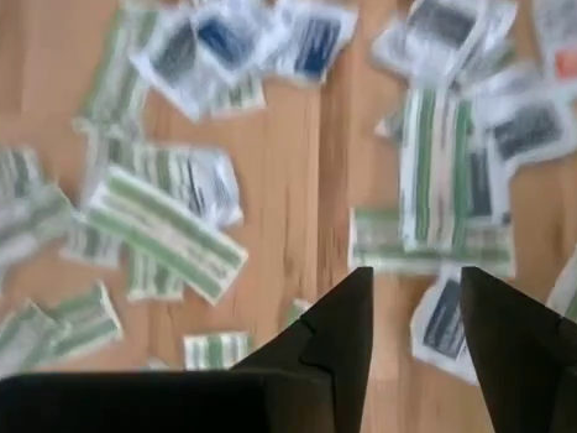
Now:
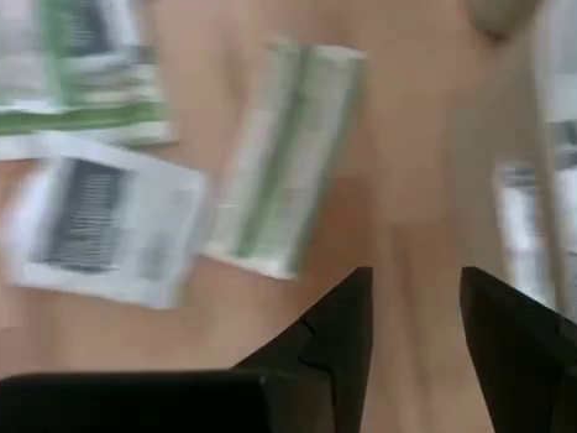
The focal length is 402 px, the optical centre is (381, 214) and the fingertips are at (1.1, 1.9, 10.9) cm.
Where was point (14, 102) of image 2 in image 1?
[433, 242]
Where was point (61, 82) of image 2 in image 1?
[459, 232]
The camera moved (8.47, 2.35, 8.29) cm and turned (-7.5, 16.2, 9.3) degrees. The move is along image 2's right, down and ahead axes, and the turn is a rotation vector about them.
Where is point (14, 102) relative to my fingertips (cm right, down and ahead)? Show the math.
In image 1: (433, 242)
Lens distortion: small
With the camera's turn undone = (433, 242) rotated by (7.5, -16.2, -9.3) degrees = (318, 190)
Parallax in x = 318 - 14 = 304 px
Pixels from centre = 318 - 381 = -63 px
Depth = (focal length * move right - pixels from centre * move ahead) / parallax = (402 * 8.47 - (-63) * 8.29) / 304 = (3404.94 - (-522.27)) / 304 = 3927.21 / 304 = 12.9 cm
Right of the camera ~ -12.0 cm
Down from the camera ~ -3.7 cm
Offset = (right, down, depth) - fingertips = (-12.0, -3.7, 12.9) - (1.1, 1.9, 10.9) = (-13.1, -5.6, 2.0) cm
Between the fingers? no
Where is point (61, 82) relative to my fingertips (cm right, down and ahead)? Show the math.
In image 1: (459, 232)
Lens distortion: small
With the camera's turn undone = (459, 232) rotated by (7.5, -16.2, -9.3) degrees = (342, 176)
Parallax in x = 342 - 61 = 281 px
Pixels from centre = 342 - 381 = -39 px
Depth = (focal length * move right - pixels from centre * move ahead) / parallax = (402 * 8.47 - (-39) * 8.29) / 281 = (3404.94 - (-323.31)) / 281 = 3728.25 / 281 = 13.3 cm
Right of the camera ~ -10.8 cm
Down from the camera ~ -4.4 cm
Offset = (right, down, depth) - fingertips = (-10.8, -4.4, 13.3) - (1.1, 1.9, 10.9) = (-11.9, -6.3, 2.4) cm
Between the fingers? no
